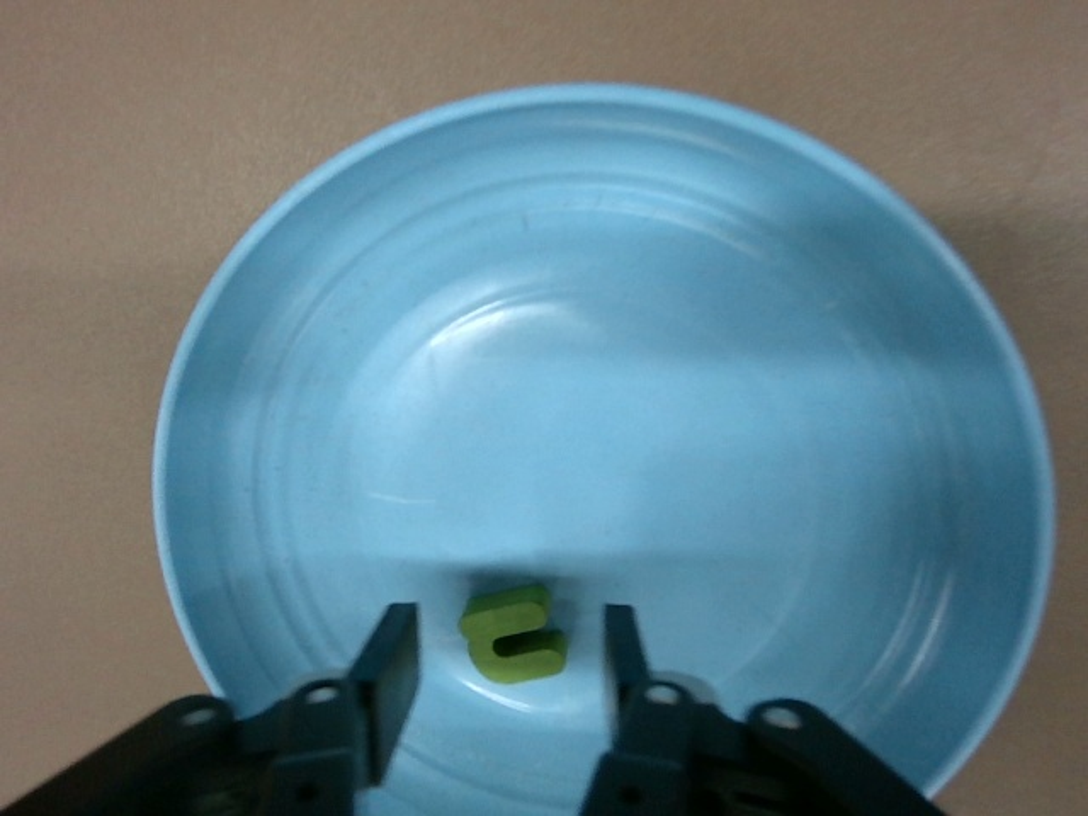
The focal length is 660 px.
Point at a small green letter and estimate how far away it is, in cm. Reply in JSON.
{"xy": [512, 633], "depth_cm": 16.9}
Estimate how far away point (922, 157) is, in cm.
14.3
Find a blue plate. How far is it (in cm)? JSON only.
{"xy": [340, 425], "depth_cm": 16.8}
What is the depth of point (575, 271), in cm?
15.2
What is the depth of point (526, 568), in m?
0.173
